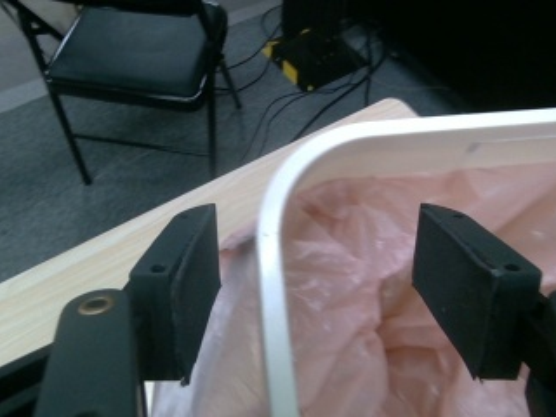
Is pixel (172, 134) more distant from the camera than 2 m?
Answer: No.
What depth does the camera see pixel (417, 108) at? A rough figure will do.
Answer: Approximately 1.5 m.
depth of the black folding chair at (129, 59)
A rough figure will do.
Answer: Roughly 0.9 m from the viewpoint.
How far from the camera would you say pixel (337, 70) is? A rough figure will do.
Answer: Close to 1.5 m.
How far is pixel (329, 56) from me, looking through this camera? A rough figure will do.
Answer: I'd estimate 1.5 m.
